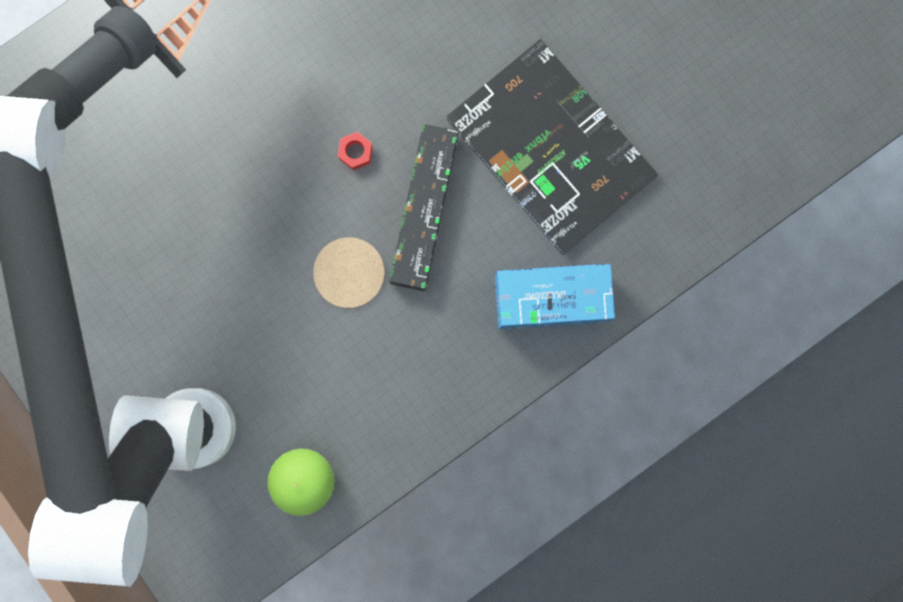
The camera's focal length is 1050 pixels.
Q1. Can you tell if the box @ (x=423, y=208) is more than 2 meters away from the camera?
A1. No

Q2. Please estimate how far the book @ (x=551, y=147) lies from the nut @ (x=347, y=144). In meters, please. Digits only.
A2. 0.25

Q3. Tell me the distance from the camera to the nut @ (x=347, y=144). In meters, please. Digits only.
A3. 1.30

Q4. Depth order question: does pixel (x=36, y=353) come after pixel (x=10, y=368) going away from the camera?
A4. No

